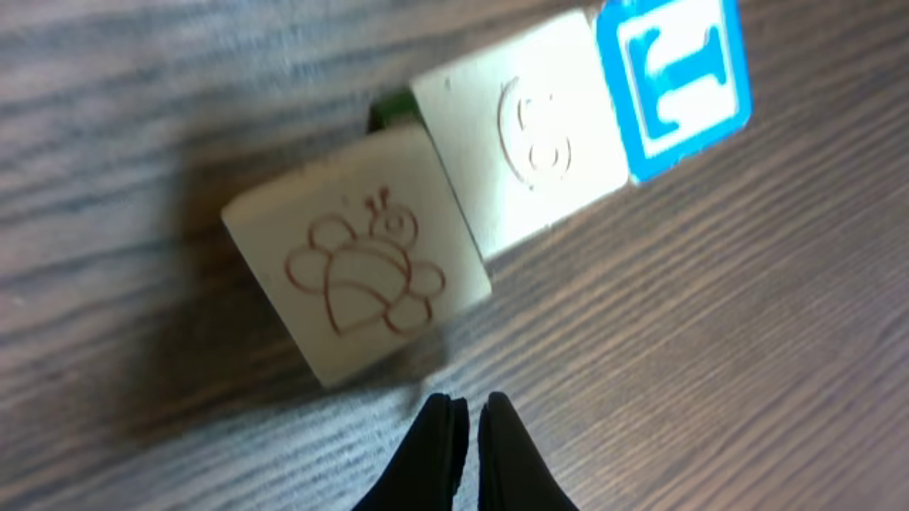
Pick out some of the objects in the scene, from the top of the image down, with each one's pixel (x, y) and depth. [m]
1. blue letter block: [676, 75], 0.079 m
2. white wooden block: [523, 128], 0.071 m
3. white wooden block: [365, 249], 0.067 m

